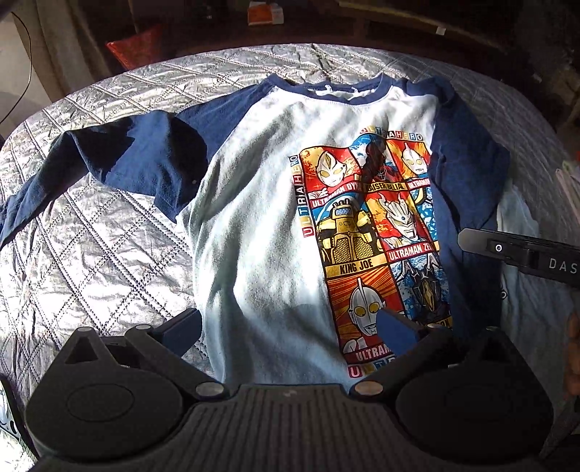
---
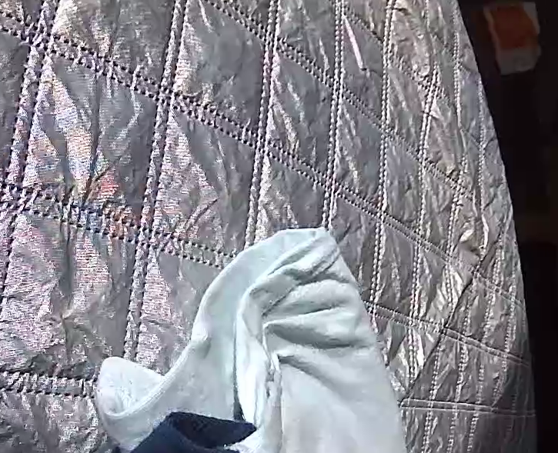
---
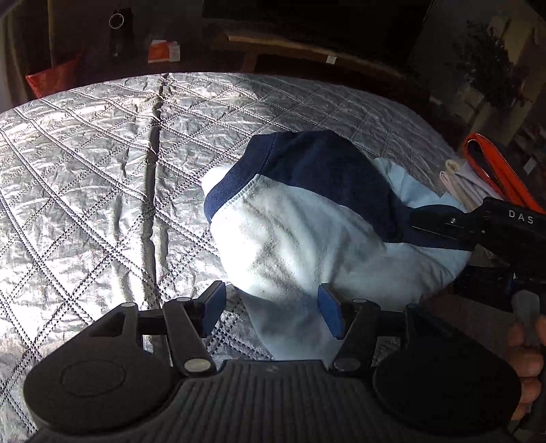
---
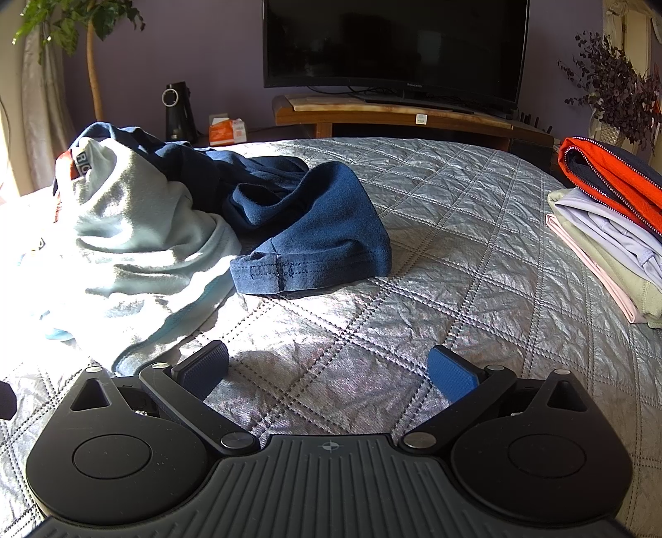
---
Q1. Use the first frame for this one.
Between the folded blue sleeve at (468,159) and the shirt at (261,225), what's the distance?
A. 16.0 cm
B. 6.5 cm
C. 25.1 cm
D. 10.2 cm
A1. C

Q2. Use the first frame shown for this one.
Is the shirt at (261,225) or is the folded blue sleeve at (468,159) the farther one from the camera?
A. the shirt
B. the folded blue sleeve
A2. B

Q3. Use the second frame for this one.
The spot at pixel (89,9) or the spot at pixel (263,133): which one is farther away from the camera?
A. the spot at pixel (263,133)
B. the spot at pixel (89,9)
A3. A

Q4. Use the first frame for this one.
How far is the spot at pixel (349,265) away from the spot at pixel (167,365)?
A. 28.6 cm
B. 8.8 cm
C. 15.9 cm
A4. C

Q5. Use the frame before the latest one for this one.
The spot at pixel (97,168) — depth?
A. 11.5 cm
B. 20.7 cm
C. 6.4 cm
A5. B

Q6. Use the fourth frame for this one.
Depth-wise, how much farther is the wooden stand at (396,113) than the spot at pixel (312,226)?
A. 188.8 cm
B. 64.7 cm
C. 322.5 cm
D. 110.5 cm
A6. B

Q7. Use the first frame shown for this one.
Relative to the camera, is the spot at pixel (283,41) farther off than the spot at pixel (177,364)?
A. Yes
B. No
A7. A

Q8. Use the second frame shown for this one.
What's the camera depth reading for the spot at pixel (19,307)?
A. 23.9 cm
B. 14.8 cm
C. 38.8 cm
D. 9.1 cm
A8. B

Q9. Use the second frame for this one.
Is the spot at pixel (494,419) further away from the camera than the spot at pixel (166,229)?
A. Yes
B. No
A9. A

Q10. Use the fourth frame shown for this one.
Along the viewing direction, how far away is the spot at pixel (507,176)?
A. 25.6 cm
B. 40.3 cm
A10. B

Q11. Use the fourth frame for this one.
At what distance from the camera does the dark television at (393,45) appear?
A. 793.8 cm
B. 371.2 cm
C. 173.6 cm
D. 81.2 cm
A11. D

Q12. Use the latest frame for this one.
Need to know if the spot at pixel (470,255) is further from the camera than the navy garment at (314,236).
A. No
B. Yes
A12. B

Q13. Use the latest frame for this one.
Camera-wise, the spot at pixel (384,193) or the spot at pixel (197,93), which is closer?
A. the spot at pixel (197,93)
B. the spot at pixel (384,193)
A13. B

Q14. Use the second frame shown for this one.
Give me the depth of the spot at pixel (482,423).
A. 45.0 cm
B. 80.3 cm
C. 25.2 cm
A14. A

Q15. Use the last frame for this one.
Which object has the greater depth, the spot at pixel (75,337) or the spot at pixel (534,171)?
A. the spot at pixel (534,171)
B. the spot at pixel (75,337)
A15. A

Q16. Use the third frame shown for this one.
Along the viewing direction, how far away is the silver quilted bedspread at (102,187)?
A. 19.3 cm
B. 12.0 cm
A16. A

